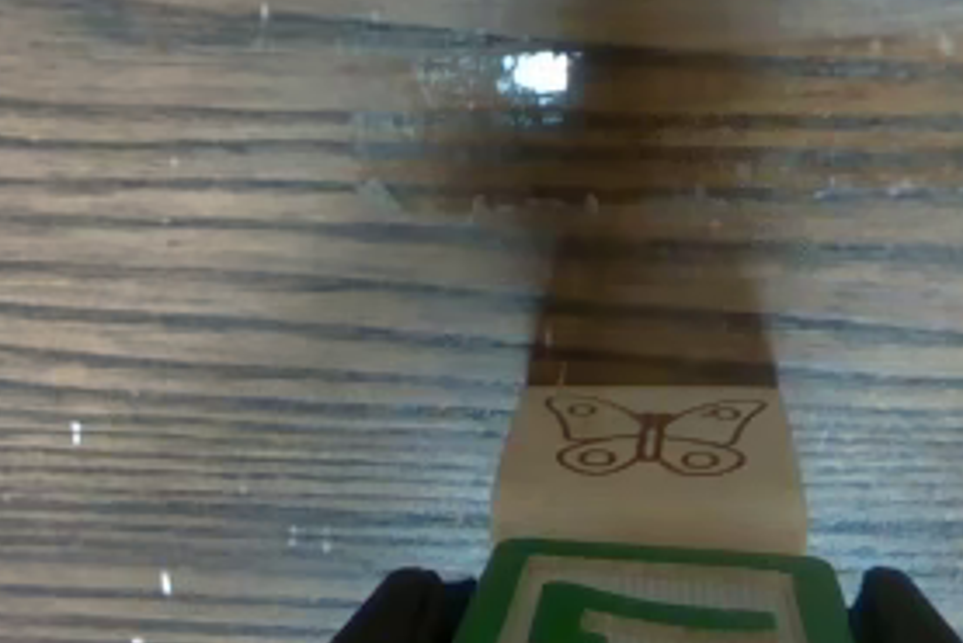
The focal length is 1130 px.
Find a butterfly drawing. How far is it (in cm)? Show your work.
Position in the image: (617, 439)
Endpoints: (564, 434), (742, 434)
Apparent span = 742 - 564 = 178 px
True span ≈ 1.8 cm
Distance from the camera = focal length · true span / apparent span = 1130 · 1.8 / 178 = 11.4 cm
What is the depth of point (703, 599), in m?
0.088
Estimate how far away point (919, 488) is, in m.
0.137
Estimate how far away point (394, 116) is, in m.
0.127
